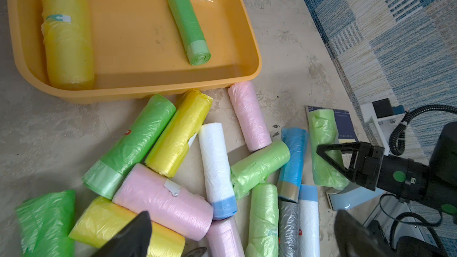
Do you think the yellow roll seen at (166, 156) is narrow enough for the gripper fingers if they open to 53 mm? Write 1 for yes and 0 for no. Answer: 1
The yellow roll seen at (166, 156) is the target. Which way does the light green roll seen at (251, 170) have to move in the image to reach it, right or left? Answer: Left.
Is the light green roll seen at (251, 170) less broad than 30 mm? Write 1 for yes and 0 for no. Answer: 0
